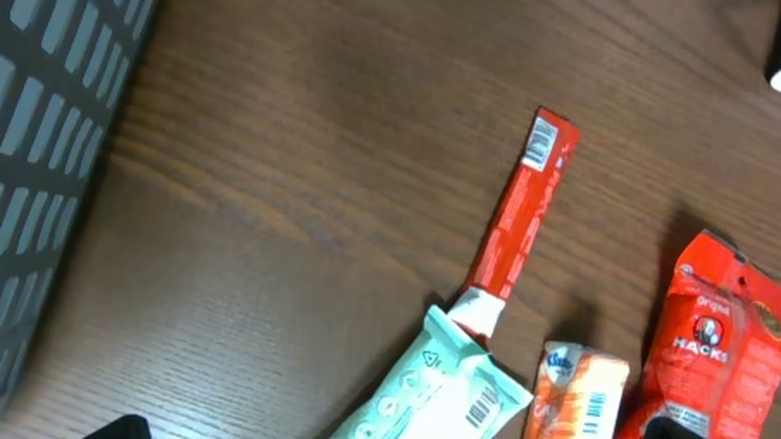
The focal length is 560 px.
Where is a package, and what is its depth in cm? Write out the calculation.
Location: (724, 336)
Opposite edges: (651, 345), (775, 389)
Size in pixels = √((775 - 651)² + (389 - 345)²) = 132 px
Real size ≈ 8.4 cm
Depth = focal length × real size / size in pixels = 560 × 8.4 / 132 = 35.6 cm
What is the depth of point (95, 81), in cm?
23.7
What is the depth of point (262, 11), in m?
0.333
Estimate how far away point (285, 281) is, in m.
0.335
